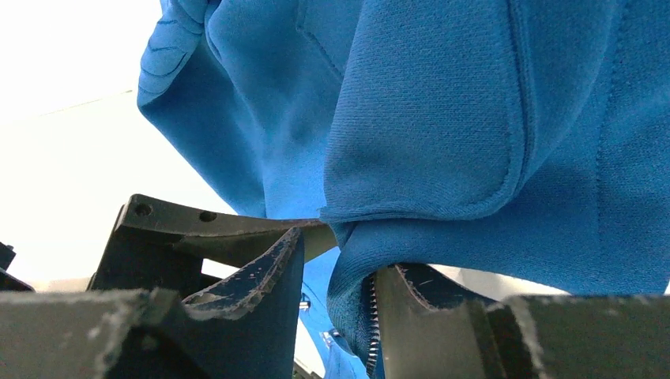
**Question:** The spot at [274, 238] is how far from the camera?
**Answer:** 0.180m

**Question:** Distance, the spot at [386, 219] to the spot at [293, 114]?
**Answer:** 0.154m

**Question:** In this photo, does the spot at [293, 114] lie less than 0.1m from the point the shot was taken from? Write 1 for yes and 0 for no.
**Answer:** 0

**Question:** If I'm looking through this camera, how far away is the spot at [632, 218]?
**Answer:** 0.100m

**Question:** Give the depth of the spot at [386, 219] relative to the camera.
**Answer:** 0.111m

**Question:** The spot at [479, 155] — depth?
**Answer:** 0.093m

